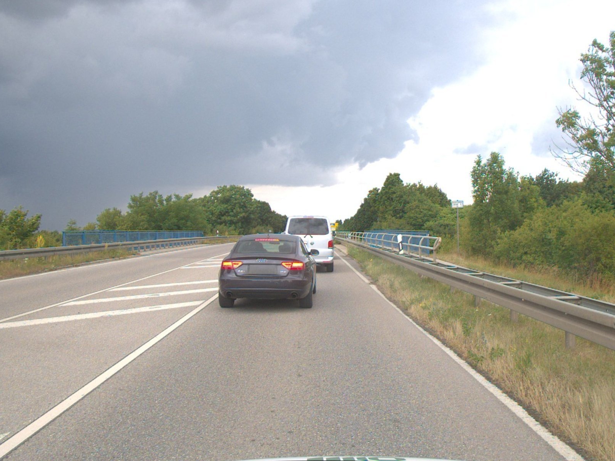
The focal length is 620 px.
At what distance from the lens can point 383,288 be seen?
15778mm

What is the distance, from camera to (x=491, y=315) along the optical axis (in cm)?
919

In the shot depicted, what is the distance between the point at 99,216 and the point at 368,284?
4913 cm

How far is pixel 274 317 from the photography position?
10.6 metres

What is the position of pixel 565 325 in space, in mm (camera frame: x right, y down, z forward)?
(2694, 942, 6411)

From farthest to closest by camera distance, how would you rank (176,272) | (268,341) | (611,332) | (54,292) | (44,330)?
(176,272), (54,292), (44,330), (268,341), (611,332)

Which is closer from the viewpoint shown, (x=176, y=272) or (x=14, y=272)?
(x=14, y=272)

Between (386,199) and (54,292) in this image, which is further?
(386,199)

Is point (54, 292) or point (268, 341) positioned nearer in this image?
point (268, 341)

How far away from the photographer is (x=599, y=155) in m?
13.8

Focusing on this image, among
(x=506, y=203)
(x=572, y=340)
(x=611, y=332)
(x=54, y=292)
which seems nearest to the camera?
(x=611, y=332)

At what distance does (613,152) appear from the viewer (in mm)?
15504

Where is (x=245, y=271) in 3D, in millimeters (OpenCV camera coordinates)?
(-1136, 710, 11307)

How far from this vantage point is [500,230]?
2499cm

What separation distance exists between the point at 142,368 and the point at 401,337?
364cm

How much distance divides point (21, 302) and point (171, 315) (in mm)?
4013

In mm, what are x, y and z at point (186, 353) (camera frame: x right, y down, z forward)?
(-1471, 1438, 7639)

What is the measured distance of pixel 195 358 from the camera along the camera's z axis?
24.0ft

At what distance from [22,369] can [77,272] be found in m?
15.8

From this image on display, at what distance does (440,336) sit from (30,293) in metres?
10.2

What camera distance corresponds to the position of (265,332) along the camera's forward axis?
9.04 metres

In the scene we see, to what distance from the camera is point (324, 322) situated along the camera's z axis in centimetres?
1016

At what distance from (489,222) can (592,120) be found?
13.7m
